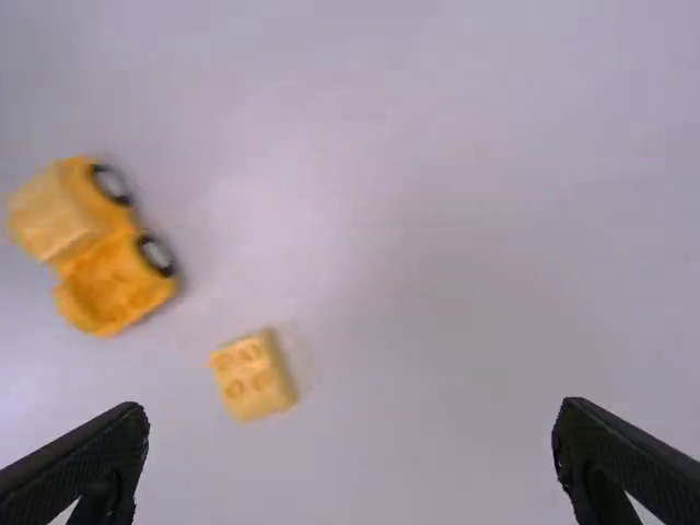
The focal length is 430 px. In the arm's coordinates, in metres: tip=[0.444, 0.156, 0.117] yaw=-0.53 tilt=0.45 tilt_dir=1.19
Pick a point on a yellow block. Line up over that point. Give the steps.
Yellow block: pixel (248, 366)
Where the gripper would land: (373, 325)
Gap right in the image ≈ -0.067 m
Gap up in the image ≈ -0.021 m
Image right, in the arm's axes = (cos(yaw), sin(yaw)) = (cos(-0.53), sin(-0.53)) = (0.863, -0.506)
Image up, in the arm's axes = (-sin(yaw), cos(yaw)) = (0.506, 0.863)
Move = gap right * image right + gap up * image up = -0.067 * (0.863, -0.506) + (-0.021) * (0.506, 0.863) = (-0.068, 0.016) m
New position = tip + move = (0.444, 0.156) + (-0.068, 0.016) = (0.376, 0.172) m
Distance to move = sqrt((-0.068)^2 + 0.016^2) = 0.070 m
Lined up already (within 0.02 m)? 0.070 >= 0.02, so no
